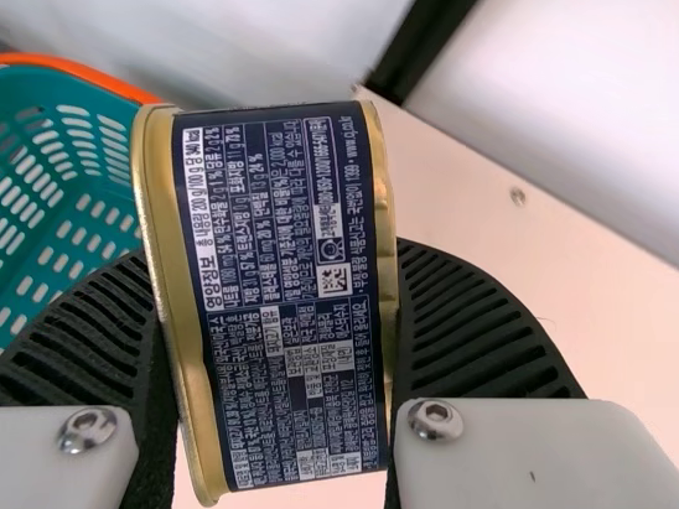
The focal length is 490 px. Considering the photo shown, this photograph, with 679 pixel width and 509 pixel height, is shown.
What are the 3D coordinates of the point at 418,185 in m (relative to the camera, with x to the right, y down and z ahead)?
(0.066, -0.058, 0.405)

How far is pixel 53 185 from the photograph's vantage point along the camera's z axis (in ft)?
1.60

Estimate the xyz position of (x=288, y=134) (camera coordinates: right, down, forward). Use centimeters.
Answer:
(-1.0, -2.3, 9.1)

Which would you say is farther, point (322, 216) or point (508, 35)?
point (508, 35)

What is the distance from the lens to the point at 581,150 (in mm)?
451

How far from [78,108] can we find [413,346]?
0.44m

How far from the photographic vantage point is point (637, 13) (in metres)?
0.33

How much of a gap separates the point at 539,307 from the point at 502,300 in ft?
1.10

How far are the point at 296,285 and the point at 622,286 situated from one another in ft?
1.41

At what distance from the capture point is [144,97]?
16.18 inches

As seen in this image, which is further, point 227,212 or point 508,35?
point 508,35

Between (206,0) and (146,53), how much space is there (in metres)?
0.16

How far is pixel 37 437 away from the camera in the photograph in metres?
0.06

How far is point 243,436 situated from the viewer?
0.341 feet

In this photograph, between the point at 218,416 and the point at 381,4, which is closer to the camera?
the point at 218,416

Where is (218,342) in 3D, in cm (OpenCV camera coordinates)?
(-2.4, 1.8, 9.7)

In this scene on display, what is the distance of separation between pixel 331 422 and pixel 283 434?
0.42 inches

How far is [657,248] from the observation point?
0.52 m

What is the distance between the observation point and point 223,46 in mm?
516

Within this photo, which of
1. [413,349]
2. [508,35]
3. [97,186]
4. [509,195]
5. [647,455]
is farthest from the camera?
[97,186]

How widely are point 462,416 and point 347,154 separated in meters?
0.05

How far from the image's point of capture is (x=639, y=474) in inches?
2.43

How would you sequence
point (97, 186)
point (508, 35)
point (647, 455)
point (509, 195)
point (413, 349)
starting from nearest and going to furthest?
point (647, 455), point (413, 349), point (508, 35), point (509, 195), point (97, 186)
